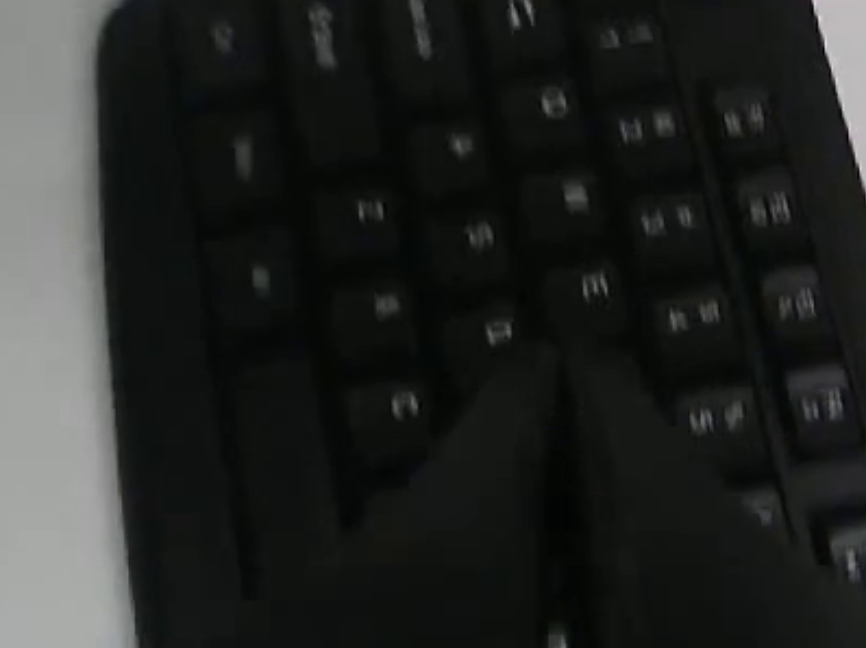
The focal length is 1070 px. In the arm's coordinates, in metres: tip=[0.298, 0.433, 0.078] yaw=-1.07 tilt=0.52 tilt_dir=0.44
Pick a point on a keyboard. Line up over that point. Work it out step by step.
Keyboard: pixel (401, 162)
Spot straight below the gripper: (526, 418)
Gap right in the image ≈ -0.026 m
Gap up in the image ≈ 0.047 m
Image right, in the arm's axes = (cos(yaw), sin(yaw)) = (cos(-1.07), sin(-1.07)) = (0.480, -0.877)
Image up, in the arm's axes = (-sin(yaw), cos(yaw)) = (0.877, 0.480)
Move = gap right × image right + gap up × image up = -0.026 × (0.480, -0.877) + 0.047 × (0.877, 0.480) = (0.029, 0.045) m
New position = tip + move = (0.298, 0.433) + (0.029, 0.045) = (0.327, 0.478) m
Length of the move = √(0.029² + 0.045²) = 0.054 m
Lined up before moving (within 0.02 m)? 0.054 ≥ 0.02, so no
